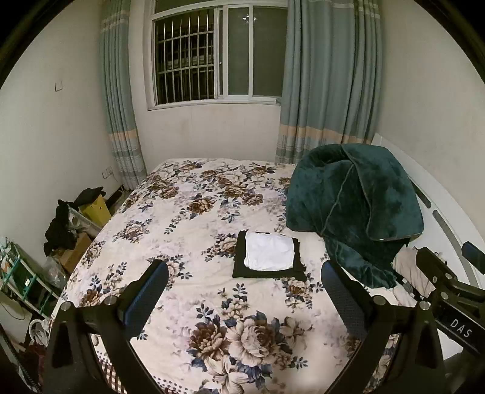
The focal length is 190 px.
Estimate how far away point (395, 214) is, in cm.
71.9
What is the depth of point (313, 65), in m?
1.146
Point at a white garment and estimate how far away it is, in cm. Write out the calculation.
Location: (268, 252)
Edges: (246, 250), (294, 253)
Size in the image = sqrt((294 - 246)**2 + (253 - 250)**2) = 48 px
Actual size ~ 21.1 cm
Distance from the camera = focal length * actual size / size in the image = 190 * 21.1 / 48 = 83.5 cm
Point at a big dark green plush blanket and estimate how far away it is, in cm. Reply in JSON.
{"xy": [351, 193], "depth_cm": 88.0}
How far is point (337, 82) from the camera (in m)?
1.173
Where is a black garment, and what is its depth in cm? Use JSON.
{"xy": [241, 271], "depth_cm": 75.0}
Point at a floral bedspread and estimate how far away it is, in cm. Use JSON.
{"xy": [216, 333], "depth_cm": 54.3}
